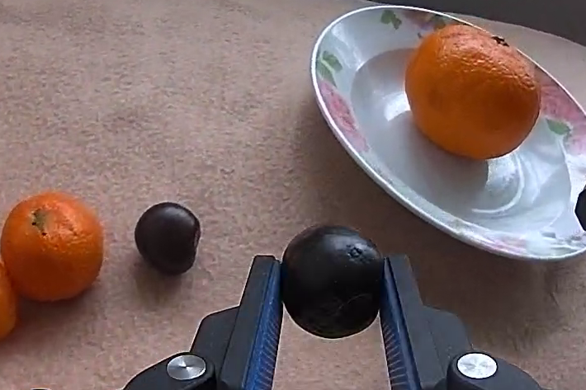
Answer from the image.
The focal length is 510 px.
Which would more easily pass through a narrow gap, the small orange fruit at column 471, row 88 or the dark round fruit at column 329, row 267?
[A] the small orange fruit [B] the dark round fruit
B

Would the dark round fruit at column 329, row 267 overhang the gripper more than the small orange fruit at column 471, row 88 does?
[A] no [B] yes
A

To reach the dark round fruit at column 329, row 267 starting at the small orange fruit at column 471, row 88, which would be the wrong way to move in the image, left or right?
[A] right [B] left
A

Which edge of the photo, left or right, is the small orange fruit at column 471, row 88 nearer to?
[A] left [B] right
B

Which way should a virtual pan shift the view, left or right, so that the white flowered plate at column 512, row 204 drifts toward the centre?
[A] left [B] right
B

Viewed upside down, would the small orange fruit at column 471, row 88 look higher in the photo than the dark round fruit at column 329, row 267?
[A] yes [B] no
B

